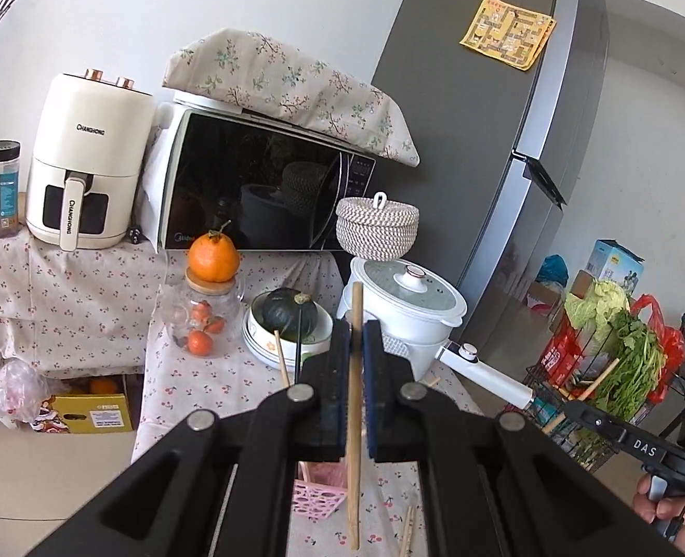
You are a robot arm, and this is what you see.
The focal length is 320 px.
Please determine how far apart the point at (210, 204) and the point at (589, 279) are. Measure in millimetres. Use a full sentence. The actual distance between the point at (210, 204) and the point at (589, 279) is close to 1359 millimetres.
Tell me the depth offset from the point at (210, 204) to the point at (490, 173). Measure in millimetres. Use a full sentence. The depth of the point at (490, 173) minus the depth of the point at (210, 204) comes out to 171 millimetres.
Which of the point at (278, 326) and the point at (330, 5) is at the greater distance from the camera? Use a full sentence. Between the point at (278, 326) and the point at (330, 5), the more distant from the lens is the point at (330, 5).
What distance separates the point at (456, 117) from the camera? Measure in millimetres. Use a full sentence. The distance from the camera to the point at (456, 117) is 729 millimetres.
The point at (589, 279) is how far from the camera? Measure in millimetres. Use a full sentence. Looking through the camera, the point at (589, 279) is about 1034 millimetres away.
